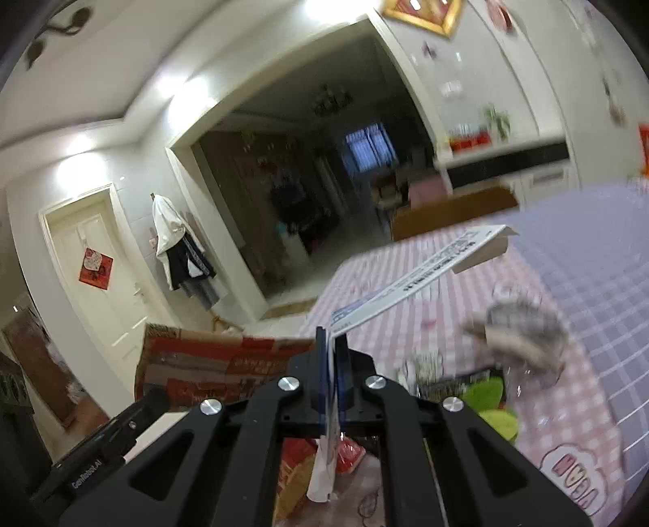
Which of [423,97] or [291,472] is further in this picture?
[423,97]

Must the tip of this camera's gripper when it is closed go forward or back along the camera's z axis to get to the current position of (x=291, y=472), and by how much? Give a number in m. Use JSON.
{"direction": "forward", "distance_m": 0.048}

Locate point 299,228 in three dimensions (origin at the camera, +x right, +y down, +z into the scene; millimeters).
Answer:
(-479, -759, 4280)

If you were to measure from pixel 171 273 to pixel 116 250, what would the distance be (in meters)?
0.779

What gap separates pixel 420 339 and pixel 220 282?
7.179ft

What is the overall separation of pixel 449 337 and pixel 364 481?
0.710ft

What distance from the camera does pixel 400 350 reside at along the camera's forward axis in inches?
12.87

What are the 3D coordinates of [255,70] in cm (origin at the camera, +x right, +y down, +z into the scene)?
(-55.1, -155.5, 140.3)

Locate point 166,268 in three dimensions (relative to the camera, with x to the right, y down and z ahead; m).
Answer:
(-1.469, -0.033, 1.939)

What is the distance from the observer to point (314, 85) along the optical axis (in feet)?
10.533

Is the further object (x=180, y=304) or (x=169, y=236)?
(x=180, y=304)

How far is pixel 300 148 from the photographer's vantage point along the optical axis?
5.239 m

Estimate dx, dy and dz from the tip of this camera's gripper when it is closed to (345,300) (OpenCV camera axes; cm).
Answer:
(3.8, 2.6, 41.0)

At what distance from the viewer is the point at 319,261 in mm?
3637

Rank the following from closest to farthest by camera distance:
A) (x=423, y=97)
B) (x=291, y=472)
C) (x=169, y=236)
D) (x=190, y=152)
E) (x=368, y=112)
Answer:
(x=291, y=472) < (x=423, y=97) < (x=169, y=236) < (x=190, y=152) < (x=368, y=112)

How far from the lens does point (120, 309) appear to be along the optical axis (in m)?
1.786

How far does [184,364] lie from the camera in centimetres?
13.8

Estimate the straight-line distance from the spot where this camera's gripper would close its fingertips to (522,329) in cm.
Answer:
21.0

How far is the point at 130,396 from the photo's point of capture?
4.755 ft

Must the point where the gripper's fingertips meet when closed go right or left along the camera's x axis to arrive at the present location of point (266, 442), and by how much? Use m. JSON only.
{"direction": "left", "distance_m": 0.017}

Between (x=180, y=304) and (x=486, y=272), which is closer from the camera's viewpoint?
(x=486, y=272)

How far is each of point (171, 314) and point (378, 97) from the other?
5.716m

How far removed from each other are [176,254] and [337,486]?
2.250 metres

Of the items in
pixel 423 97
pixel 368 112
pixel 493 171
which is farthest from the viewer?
pixel 368 112

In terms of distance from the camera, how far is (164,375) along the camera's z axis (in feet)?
0.442

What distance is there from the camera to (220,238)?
2.366 m

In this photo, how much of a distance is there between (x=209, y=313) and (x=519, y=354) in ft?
9.258
